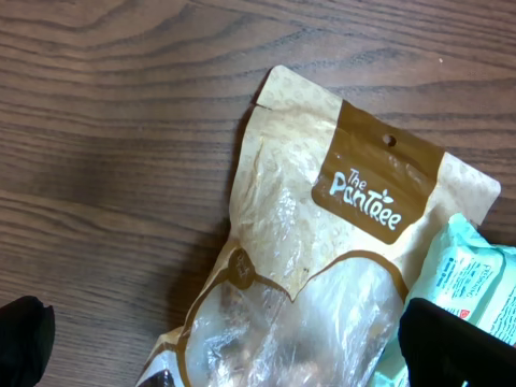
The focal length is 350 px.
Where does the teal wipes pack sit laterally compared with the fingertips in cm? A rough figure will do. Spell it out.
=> Right fourteen centimetres
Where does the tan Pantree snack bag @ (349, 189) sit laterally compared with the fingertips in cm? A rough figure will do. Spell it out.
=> Right seven centimetres
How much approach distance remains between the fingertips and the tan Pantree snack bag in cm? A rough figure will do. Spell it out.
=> Nine centimetres
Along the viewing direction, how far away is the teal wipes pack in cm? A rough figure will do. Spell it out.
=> Eighteen centimetres
